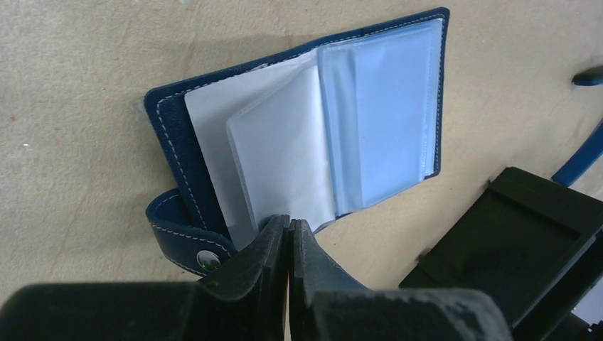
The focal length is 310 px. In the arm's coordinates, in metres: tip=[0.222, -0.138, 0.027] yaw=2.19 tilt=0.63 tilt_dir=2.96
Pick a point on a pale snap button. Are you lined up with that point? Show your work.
Pale snap button: at (207, 261)
Where the gripper would land if lowered straight down: (284, 215)
Gap right in the picture ~ -0.042 m
Gap up in the picture ~ 0.009 m (as if seen from straight overhead; perspective puts the point's pixel below the landing spot)
Picture right, in the arm's axes = (cos(yaw), sin(yaw)) = (cos(2.19), sin(2.19)) = (-0.580, 0.814)
Picture up, in the arm's axes = (-sin(yaw), cos(yaw)) = (-0.814, -0.580)
Move = gap right * picture right + gap up * picture up = -0.042 * (-0.580, 0.814) + 0.009 * (-0.814, -0.580) = (0.017, -0.039) m
Goal = tip + move = (0.222, -0.138) + (0.017, -0.039) = (0.239, -0.177) m
Length of the move = sqrt(0.017**2 + (-0.039)**2) = 0.043 m
Lined up (within 0.02 m)? 0.043 >= 0.02, so no
